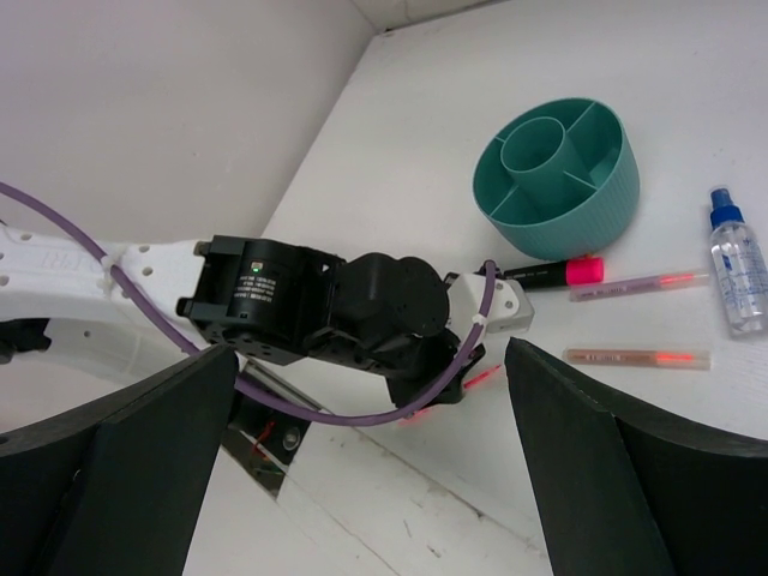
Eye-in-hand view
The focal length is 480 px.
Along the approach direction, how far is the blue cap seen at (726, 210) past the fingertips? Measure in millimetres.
The blue cap seen at (726, 210) is 224 mm ahead.

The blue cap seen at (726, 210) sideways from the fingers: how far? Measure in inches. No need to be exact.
About 12 in to the right.

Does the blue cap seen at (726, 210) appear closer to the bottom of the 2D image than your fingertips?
No.

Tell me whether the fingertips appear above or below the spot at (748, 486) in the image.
In the image, the fingertips are above the spot at (748, 486).

